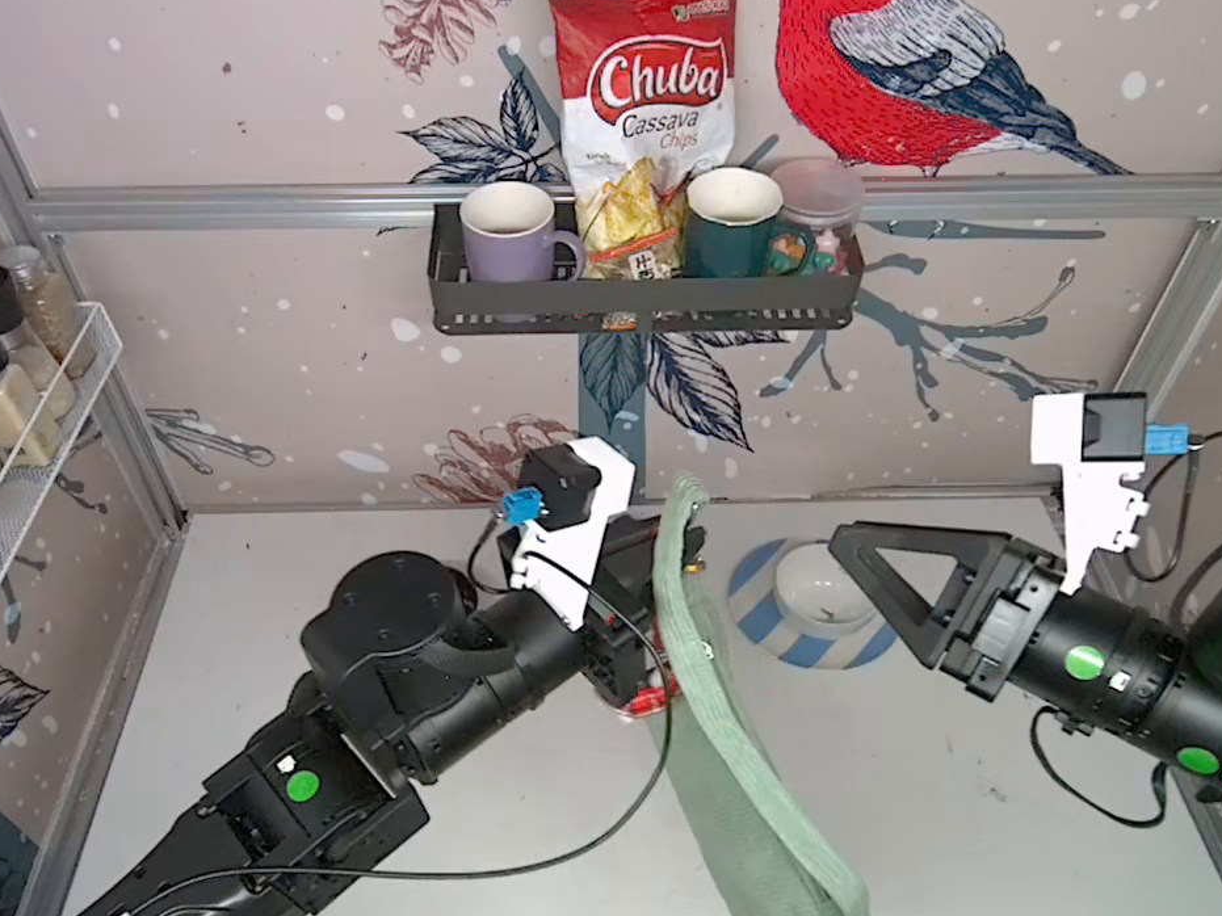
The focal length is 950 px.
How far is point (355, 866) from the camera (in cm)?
45.1
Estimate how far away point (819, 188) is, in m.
0.863
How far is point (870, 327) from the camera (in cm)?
111.9
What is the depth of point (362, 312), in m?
1.079
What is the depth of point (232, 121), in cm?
91.2
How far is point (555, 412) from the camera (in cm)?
119.6
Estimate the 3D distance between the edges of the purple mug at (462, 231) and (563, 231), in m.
0.088
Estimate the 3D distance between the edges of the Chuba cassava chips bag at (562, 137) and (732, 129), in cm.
16.4
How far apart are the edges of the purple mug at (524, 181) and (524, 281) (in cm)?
9.0
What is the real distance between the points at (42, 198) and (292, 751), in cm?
76.8
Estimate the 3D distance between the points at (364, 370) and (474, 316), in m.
0.277
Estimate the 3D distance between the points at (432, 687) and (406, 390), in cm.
79.3
